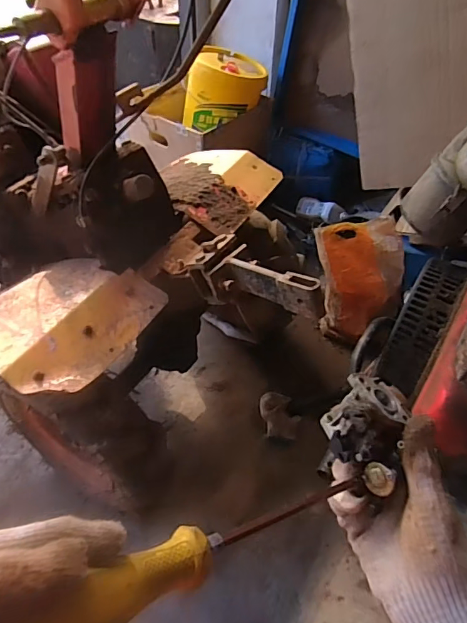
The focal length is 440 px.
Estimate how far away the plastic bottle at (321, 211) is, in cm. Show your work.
Edges: (296, 206), (347, 217)
True span ~ 19.2 cm
Span in pixels = sqrt((347 - 296)**2 + (217 - 206)**2) = 52 px
Distance = focal length * true span / span in pixels = 440 * 19.2 / 52 = 162.5 cm
